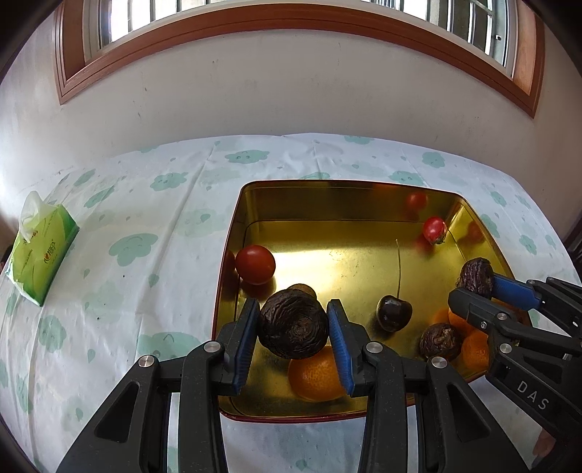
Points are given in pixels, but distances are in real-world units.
point-to-point distance pixel (x=266, y=436)–pixel (x=163, y=288) ... 14.5cm
camera depth of pixel (x=163, y=288) ... 17.1cm
distance pixel (x=138, y=318) to pixel (x=349, y=191) ... 22.1cm
straight-line distance pixel (x=265, y=357) to pixel (x=311, y=112) ... 49.3cm
